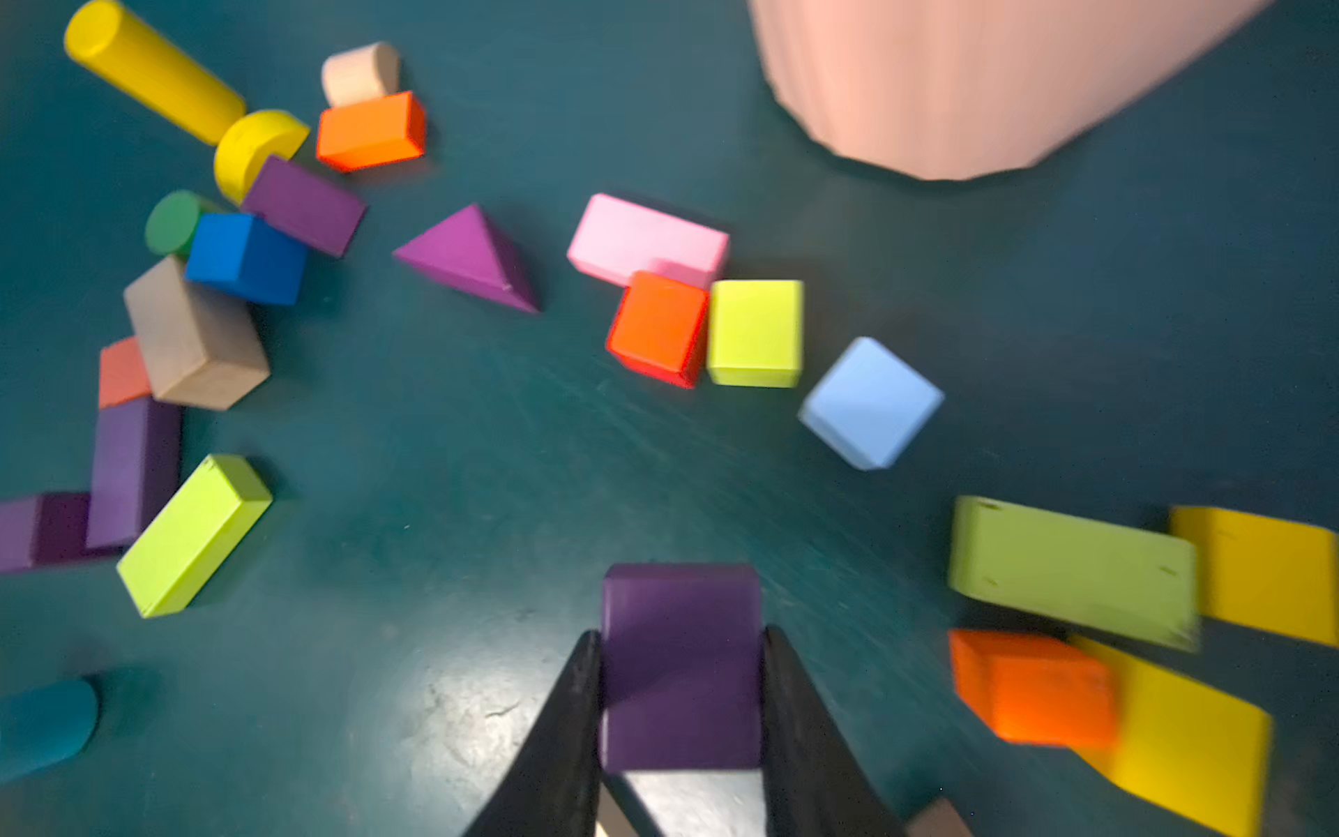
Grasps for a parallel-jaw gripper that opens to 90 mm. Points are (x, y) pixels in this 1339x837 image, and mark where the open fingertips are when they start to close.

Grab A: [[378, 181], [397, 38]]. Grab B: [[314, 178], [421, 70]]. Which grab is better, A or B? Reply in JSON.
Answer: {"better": "A", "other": "blocked"}

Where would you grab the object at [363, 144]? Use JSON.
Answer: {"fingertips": [[367, 179], [394, 43]]}

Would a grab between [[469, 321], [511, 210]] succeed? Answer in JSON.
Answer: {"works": true}

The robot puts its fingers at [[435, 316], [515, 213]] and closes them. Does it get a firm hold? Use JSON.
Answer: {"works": true}

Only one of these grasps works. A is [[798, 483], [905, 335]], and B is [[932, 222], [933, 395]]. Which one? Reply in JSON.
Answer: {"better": "A", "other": "finger_hits_object"}

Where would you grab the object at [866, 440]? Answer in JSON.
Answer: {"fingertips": [[812, 474], [905, 354]]}

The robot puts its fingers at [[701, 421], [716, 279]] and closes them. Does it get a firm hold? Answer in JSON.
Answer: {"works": true}

